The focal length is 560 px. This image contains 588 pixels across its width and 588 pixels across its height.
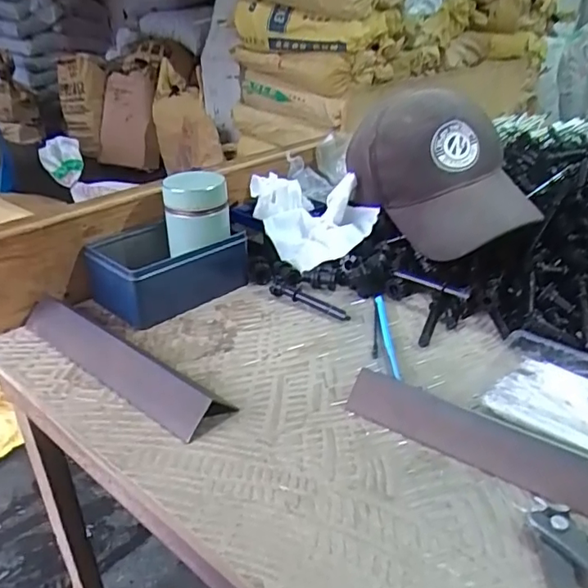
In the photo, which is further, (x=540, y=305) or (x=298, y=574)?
(x=540, y=305)

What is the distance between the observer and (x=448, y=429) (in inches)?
15.54

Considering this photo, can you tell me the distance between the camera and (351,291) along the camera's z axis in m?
0.61

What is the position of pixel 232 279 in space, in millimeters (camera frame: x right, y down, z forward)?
(-71, -16, 639)

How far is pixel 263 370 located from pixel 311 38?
212.5 centimetres

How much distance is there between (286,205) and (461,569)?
1.514ft

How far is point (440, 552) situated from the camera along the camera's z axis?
32.2cm

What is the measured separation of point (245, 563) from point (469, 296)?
331mm

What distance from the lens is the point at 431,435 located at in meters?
0.40

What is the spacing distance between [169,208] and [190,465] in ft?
0.93

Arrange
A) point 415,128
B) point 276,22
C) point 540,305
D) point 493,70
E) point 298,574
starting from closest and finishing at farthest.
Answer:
point 298,574 → point 540,305 → point 415,128 → point 493,70 → point 276,22

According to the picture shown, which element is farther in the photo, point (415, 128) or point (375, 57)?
point (375, 57)

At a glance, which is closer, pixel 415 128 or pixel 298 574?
pixel 298 574

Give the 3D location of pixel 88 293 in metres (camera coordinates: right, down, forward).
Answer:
(-0.221, 0.000, 0.601)

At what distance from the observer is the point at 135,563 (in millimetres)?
1240

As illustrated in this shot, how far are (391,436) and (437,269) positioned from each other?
0.790 ft

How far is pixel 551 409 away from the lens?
428 mm

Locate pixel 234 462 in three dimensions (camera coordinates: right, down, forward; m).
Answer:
(-0.041, 0.116, 0.383)

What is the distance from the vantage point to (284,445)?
400mm

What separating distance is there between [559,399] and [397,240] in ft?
0.87

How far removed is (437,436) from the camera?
395 millimetres

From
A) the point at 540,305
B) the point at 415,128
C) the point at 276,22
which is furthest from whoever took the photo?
the point at 276,22

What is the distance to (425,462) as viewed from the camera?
38.4 centimetres
